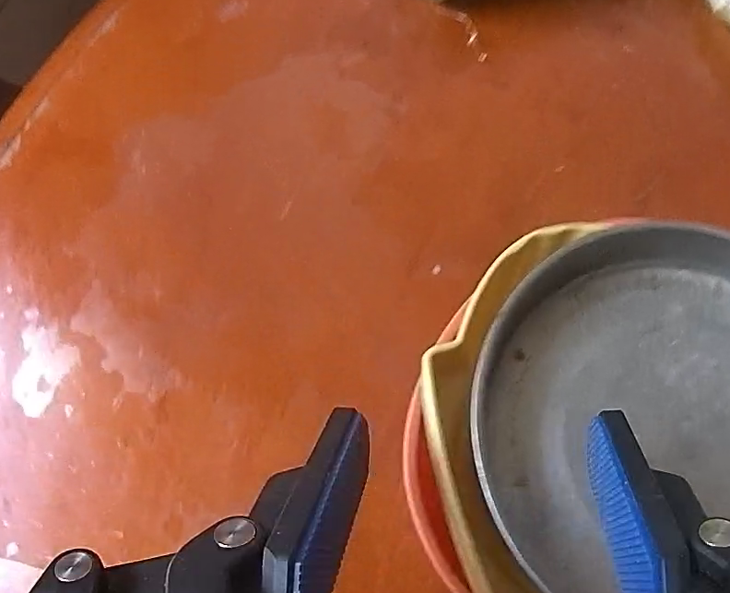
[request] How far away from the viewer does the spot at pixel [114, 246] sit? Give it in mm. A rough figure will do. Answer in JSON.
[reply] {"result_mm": 203}
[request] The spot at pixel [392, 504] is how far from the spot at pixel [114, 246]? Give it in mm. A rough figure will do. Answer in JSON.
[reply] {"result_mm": 136}
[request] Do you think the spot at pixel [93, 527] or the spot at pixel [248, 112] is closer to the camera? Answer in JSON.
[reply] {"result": "spot at pixel [93, 527]"}
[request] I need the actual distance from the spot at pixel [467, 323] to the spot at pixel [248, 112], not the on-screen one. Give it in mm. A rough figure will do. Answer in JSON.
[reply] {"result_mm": 145}
